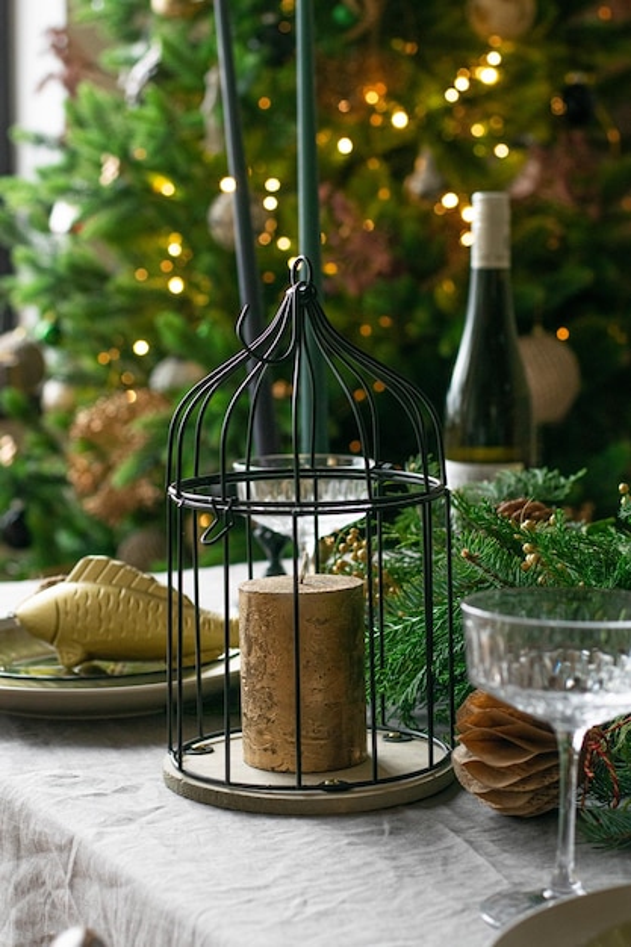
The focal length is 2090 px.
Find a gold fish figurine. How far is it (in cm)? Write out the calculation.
Pixel: (117, 616)
Endpoints: (20, 604), (238, 633)
Size in the image = sqrt((238 - 20)**2 + (633 - 604)**2) = 220 px
Real size ~ 13.5 cm
Depth = focal length * real size / size in the image = 2090 * 13.5 / 220 = 128.2 cm
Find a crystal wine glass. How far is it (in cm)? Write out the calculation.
Pixel: (307, 495)
Endpoints: (238, 489), (365, 498)
Size in the image = sqrt((365 - 238)**2 + (498 - 489)**2) = 127 px
Real size ~ 8.2 cm
Depth = focal length * real size / size in the image = 2090 * 8.2 / 127 = 134.9 cm
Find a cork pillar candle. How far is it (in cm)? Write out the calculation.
Pixel: (317, 672)
Endpoints: (303, 578), (304, 772)
Size in the image = sqrt((304 - 303)**2 + (772 - 578)**2) = 194 px
Real size ~ 10.4 cm
Depth = focal length * real size / size in the image = 2090 * 10.4 / 194 = 112.0 cm
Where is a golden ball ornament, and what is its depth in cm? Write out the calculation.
Pixel: (506, 757)
Endpoints: (465, 701), (545, 811)
Size in the image = sqrt((545 - 465)**2 + (811 - 701)**2) = 136 px
Real size ~ 7.0 cm
Depth = focal length * real size / size in the image = 2090 * 7.0 / 136 = 107.6 cm
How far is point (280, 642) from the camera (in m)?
1.123
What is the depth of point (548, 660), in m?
0.950
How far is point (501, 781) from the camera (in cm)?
107.2
